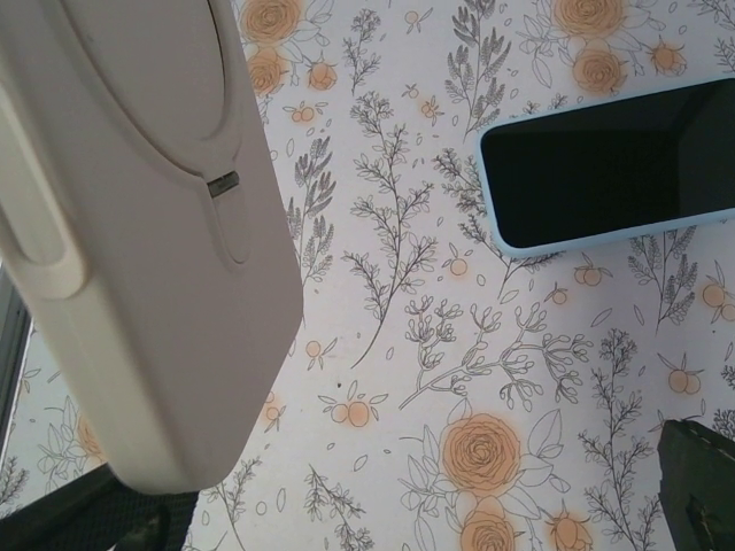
Prompt: Which direction, right or left, would a robot push the light blue case seen at <587, 241> to get it to the cream phone case seen at <97, 119>?
A) left
B) right
Response: A

Prompt: to bring the light blue case seen at <587, 241> to the cream phone case seen at <97, 119>, closer to camera or farther from camera?
A) closer
B) farther
Response: A

